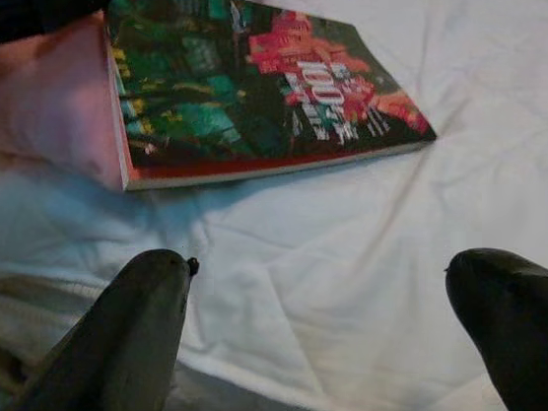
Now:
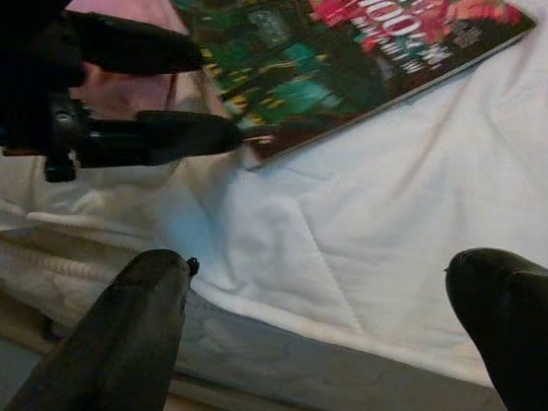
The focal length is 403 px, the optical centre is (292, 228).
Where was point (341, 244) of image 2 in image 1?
[306, 313]
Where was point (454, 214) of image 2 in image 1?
[409, 289]
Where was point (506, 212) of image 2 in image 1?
hidden
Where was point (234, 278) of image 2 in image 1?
[203, 337]
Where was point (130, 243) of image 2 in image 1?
hidden
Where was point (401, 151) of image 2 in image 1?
[364, 227]
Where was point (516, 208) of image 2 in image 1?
hidden
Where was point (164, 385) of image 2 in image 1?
on the gripper
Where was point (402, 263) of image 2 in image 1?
[361, 334]
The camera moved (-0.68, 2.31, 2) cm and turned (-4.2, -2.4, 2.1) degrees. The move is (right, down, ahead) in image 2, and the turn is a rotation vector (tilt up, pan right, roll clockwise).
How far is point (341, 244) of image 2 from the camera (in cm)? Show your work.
In image 1: (306, 313)
Lens distortion: small
With the camera's turn undone = (306, 313) rotated by (4.2, 2.4, -2.1) degrees = (325, 282)
Disparity in y = 282 - 244 = 38 px
Pixels from centre = 282 - 228 = 54 px
Depth = (focal length * move down - pixels from centre * move ahead) / disparity = (403 * 2.31 - 54 * 2) / 38 = (930.93 - 108) / 38 = 822.93 / 38 = 21.7 cm
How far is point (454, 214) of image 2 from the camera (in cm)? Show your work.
In image 1: (409, 289)
Lens distortion: small
With the camera's turn undone = (409, 289) rotated by (4.2, 2.4, -2.1) degrees = (428, 255)
Disparity in y = 255 - 214 = 41 px
Pixels from centre = 255 - 228 = 27 px
Depth = (focal length * move down - pixels from centre * move ahead) / disparity = (403 * 2.31 - 27 * 2) / 41 = (930.93 - 54) / 41 = 876.93 / 41 = 21.4 cm
